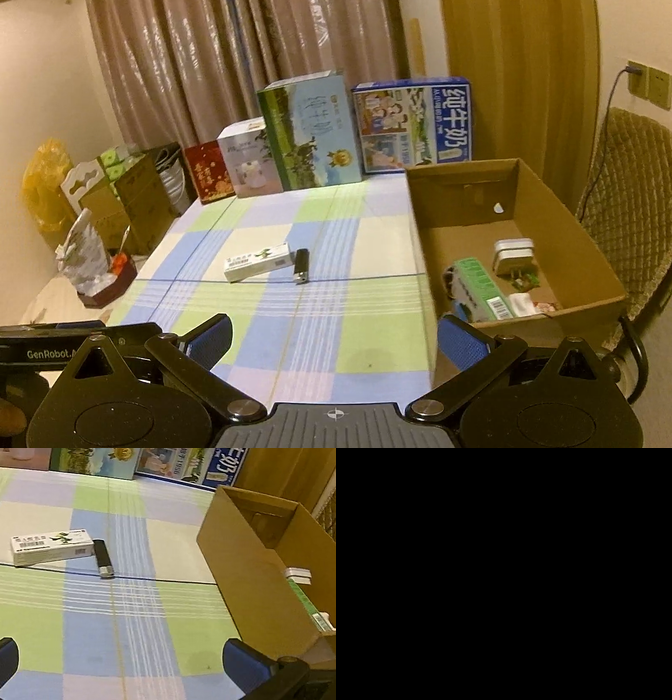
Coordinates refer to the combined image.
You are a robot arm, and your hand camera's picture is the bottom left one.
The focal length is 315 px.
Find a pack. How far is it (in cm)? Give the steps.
Pixel: (52, 549)
Opposite edges: (11, 552), (93, 542)
Size in the image = √((93 − 11)² + (552 − 542)²) = 83 px
Actual size ≈ 12.8 cm
Depth = focal length × actual size ÷ size in the image = 315 × 12.8 ÷ 83 = 48.6 cm
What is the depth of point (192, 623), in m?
0.448
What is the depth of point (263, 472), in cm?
90.2
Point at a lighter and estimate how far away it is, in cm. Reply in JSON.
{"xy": [103, 559], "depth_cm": 49.9}
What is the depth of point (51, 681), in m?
0.331
